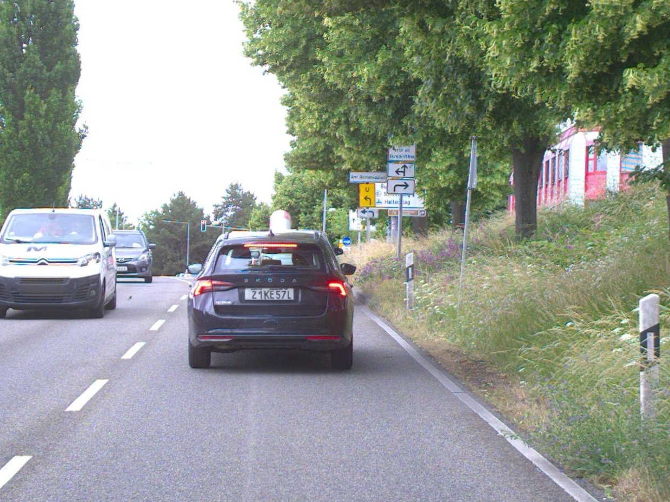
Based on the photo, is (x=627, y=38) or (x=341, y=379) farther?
(x=341, y=379)

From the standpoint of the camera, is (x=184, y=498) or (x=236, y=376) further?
(x=236, y=376)

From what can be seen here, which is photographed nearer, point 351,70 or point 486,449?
point 486,449

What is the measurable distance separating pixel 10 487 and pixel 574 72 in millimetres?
7394

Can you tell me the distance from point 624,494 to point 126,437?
4.07 m

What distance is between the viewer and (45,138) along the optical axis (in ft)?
205

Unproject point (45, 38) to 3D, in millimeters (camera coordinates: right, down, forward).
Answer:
(-9828, -7169, 62692)

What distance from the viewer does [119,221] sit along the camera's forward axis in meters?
32.3

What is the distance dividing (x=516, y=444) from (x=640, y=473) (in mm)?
2372

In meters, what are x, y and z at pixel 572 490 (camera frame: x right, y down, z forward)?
(1.41, 1.41, 10.98)

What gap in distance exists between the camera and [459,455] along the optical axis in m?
12.6

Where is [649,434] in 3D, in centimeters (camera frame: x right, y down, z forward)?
(176, 102, 1041)

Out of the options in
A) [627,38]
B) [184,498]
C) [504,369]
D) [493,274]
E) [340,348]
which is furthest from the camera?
[493,274]

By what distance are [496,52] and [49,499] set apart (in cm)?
878

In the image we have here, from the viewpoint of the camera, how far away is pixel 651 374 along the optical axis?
442 inches

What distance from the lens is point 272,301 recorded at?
18485 mm

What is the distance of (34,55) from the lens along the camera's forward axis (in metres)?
62.7

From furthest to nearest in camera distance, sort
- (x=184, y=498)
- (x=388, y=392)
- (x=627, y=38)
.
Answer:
(x=388, y=392)
(x=627, y=38)
(x=184, y=498)

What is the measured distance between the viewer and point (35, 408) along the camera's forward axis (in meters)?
15.4

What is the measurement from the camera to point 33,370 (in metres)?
19.5

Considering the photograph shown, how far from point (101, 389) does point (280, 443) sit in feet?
14.3

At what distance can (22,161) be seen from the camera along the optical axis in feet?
207

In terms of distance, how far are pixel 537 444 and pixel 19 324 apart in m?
17.7
